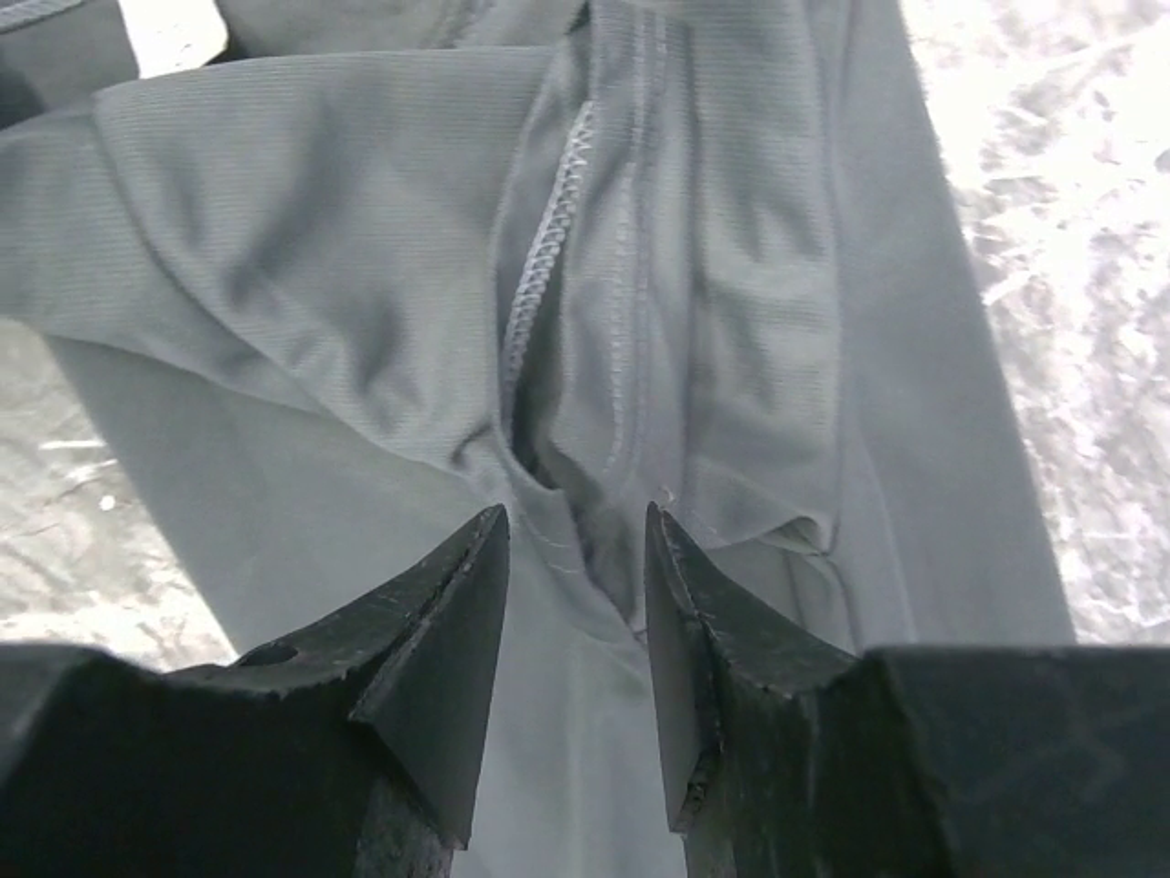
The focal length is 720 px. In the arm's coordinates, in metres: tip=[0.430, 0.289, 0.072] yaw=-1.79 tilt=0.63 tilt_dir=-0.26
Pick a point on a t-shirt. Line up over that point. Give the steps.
T-shirt: pixel (329, 238)
Spot straight below the gripper: (576, 474)
Offset right in the image: about -0.057 m
Offset up in the image: about 0.058 m
Image right, in the arm's axes = (cos(yaw), sin(yaw)) = (cos(-1.79), sin(-1.79)) = (-0.217, -0.976)
Image up, in the arm's axes = (-sin(yaw), cos(yaw)) = (0.976, -0.217)
Move = offset right * image right + offset up * image up = -0.057 * (-0.217, -0.976) + 0.058 * (0.976, -0.217) = (0.069, 0.043) m
New position = tip + move = (0.430, 0.289) + (0.069, 0.043) = (0.499, 0.332) m
Length of the move = sqrt(0.069^2 + 0.043^2) = 0.081 m
Lined up before moving (within 0.02 m)? 0.081 >= 0.02, so no
